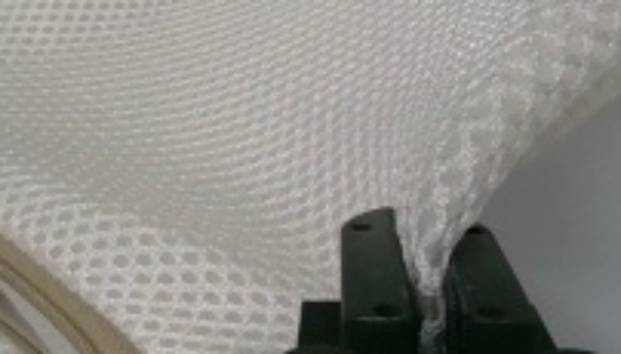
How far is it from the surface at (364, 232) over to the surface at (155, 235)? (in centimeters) Around 4.5 cm.
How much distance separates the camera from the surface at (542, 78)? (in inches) Around 3.8 in.
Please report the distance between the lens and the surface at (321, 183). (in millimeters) Around 155 mm.
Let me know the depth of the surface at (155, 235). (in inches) Around 4.9 in.
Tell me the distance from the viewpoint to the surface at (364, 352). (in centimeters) Around 7.6 cm.
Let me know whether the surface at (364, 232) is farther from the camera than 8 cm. Yep.
